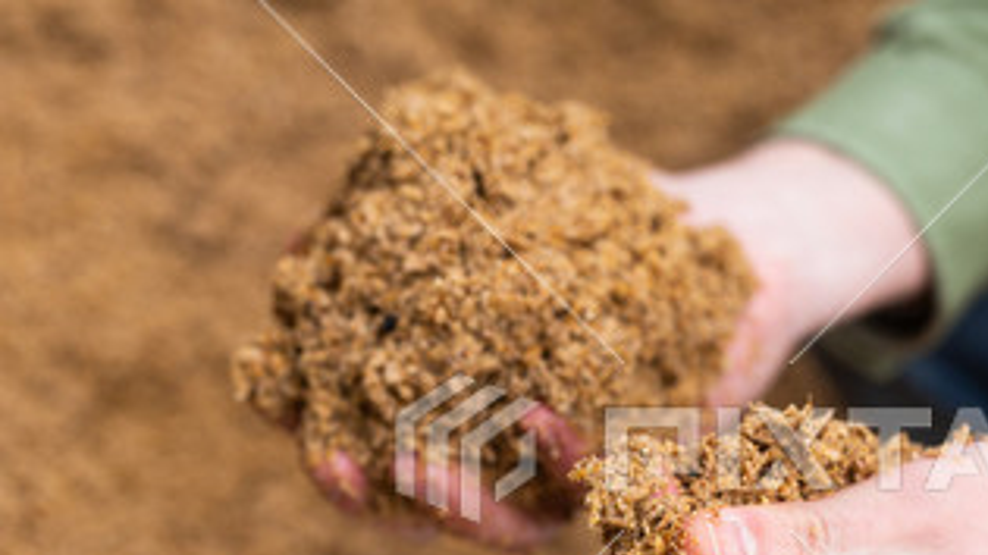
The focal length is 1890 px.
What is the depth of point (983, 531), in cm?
49.1
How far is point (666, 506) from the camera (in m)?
0.46
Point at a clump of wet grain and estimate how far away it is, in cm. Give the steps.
Pixel: (487, 280)
Endpoints: (236, 355), (719, 230)
Size in pixels = sqrt((719 - 236)**2 + (355 - 230)**2) = 499 px
Real size ~ 14.0 cm
Depth = focal length * real size / size in pixels = 1890 * 14.0 / 499 = 53.0 cm
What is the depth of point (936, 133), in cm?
64.3
